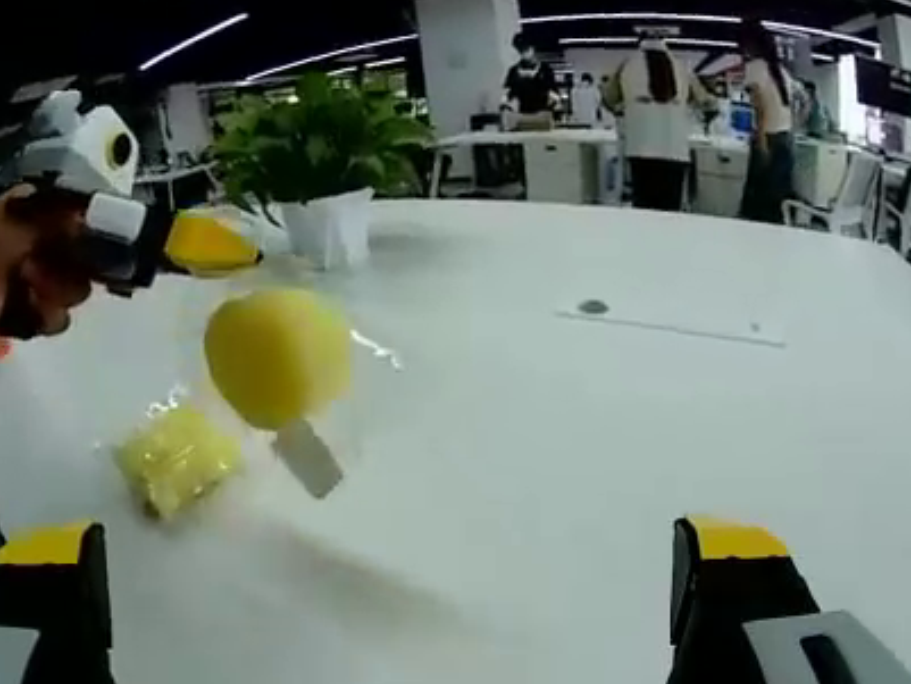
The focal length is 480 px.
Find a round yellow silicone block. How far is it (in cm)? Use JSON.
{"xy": [280, 357], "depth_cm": 22.4}
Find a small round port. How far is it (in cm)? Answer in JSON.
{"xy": [594, 307], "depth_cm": 55.1}
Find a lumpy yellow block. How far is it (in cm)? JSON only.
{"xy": [178, 460], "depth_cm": 32.8}
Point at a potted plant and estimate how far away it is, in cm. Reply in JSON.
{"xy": [319, 157], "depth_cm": 68.1}
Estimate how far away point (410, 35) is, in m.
5.23
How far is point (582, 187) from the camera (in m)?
2.90
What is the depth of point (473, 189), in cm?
418.2
